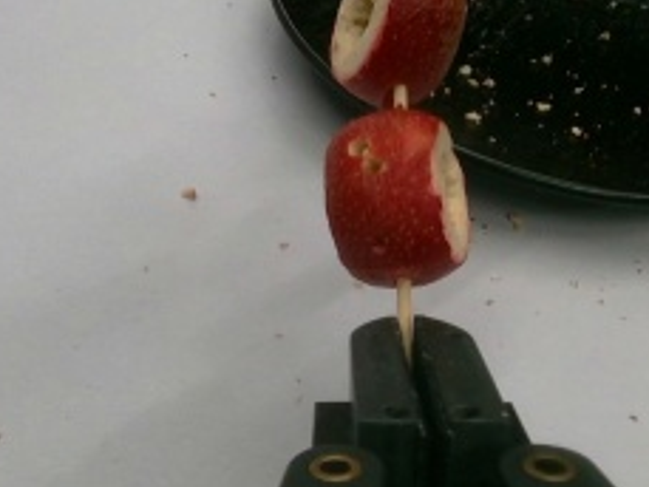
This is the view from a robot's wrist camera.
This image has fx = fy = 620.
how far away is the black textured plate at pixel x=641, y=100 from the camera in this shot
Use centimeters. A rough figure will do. About 22 cm from the camera.
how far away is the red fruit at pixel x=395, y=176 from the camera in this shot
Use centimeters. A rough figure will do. About 9 cm from the camera.
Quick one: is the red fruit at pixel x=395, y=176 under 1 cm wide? No
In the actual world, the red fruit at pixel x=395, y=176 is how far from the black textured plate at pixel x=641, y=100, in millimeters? approx 173 mm
